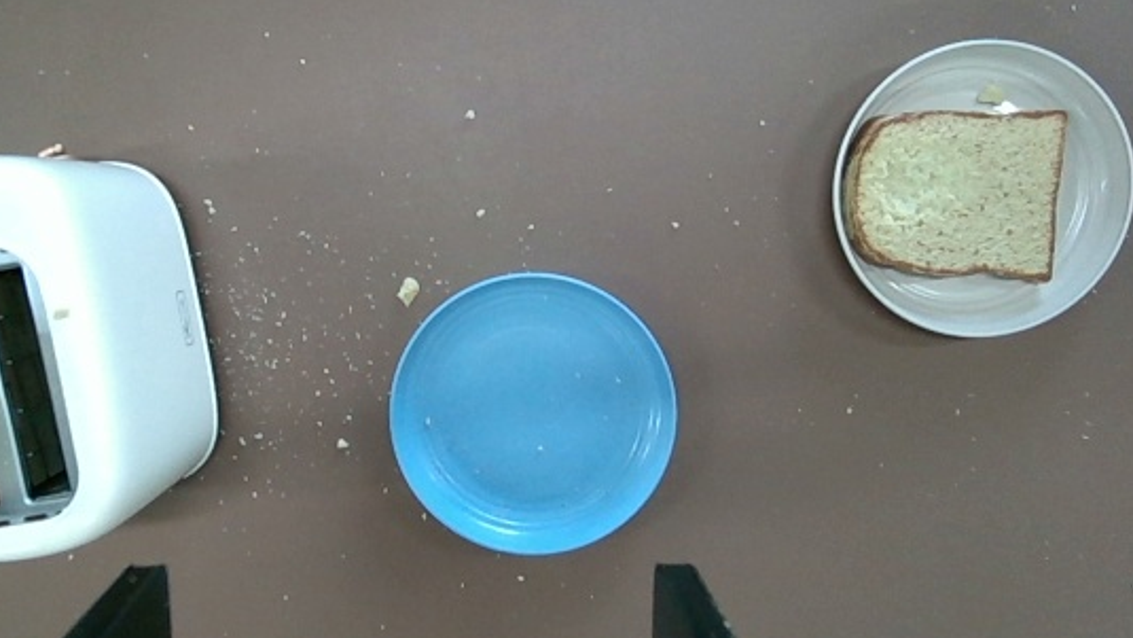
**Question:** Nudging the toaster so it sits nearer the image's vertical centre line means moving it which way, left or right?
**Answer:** right

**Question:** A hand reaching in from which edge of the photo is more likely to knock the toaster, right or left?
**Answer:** left

